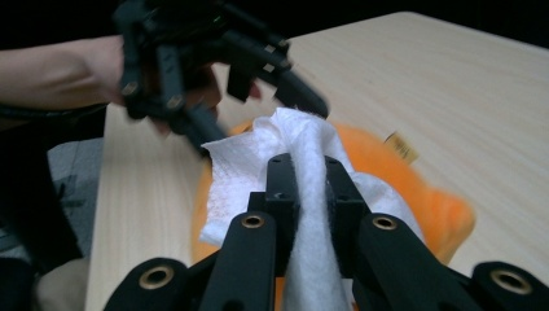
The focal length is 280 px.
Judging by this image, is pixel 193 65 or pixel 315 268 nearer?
pixel 315 268

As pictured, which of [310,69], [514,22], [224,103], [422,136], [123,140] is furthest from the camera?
[514,22]

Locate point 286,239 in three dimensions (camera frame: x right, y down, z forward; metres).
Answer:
(0.003, 0.021, 0.071)

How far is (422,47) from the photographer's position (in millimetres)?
449

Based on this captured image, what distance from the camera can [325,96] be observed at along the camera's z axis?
36.2 centimetres

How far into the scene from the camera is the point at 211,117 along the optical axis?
0.140 m

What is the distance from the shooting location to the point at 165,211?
0.794 ft

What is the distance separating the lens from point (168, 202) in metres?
0.249

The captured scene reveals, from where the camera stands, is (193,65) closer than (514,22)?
Yes

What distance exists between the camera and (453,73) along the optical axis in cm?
37.5

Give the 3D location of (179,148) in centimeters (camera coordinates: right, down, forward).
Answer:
(-10.5, -0.8, 31.0)

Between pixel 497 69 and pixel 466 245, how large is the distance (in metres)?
0.301

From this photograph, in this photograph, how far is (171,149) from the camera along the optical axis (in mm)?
309

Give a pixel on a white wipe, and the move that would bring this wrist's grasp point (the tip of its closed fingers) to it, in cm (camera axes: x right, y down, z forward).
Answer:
(259, 169), offset (-1.4, -0.2, -1.6)

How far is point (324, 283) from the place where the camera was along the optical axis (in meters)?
0.064

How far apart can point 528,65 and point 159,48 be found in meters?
0.454

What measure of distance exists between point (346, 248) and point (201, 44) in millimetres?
164

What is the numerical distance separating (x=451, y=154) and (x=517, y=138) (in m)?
0.070
